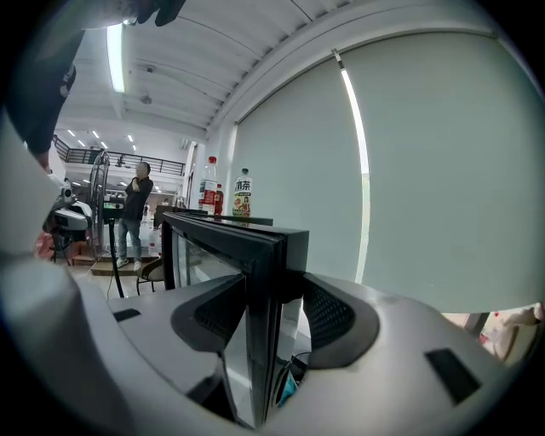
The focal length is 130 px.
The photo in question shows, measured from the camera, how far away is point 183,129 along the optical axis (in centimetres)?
213.9

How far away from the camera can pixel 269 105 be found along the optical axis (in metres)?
1.313

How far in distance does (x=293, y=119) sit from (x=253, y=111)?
3.172 ft

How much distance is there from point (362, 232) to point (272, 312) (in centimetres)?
72.5

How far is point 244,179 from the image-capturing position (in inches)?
22.59

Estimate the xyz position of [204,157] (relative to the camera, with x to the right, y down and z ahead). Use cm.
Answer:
(-156.1, -122.1, 251.1)

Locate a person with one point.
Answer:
(136, 213)

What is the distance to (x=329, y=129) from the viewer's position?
782mm

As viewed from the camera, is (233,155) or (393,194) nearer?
(393,194)

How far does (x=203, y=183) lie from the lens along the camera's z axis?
1.472 ft

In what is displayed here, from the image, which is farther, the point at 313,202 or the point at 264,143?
the point at 264,143

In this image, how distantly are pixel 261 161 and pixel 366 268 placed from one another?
131.0 cm

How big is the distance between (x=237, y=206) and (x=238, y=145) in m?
1.630

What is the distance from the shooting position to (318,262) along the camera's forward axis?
81.3 cm

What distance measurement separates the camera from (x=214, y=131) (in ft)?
7.336

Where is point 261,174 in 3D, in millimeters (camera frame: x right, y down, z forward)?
(-154, -396, 1328)

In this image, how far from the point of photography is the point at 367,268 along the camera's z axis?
0.585m

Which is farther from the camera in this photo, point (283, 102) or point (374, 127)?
point (283, 102)
